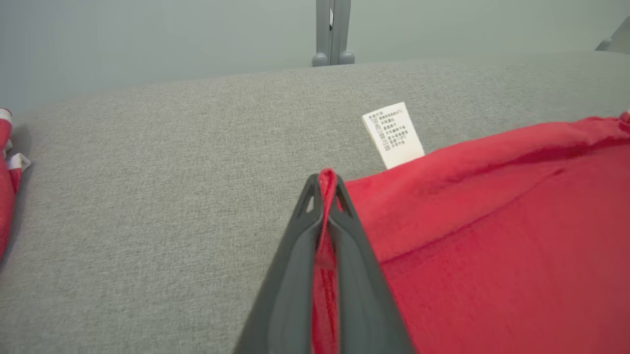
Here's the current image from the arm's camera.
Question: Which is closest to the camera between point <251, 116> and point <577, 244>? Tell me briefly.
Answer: Point <577, 244> is the nearer one.

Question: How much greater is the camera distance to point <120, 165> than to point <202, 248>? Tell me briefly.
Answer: Close to 4.4 centimeters.

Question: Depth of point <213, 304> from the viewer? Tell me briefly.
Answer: The camera is 13.2 centimeters from point <213, 304>.

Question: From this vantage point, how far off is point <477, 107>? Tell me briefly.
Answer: 24.0 centimeters from the camera.

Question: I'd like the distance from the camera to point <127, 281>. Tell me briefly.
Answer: Roughly 13.9 centimeters.

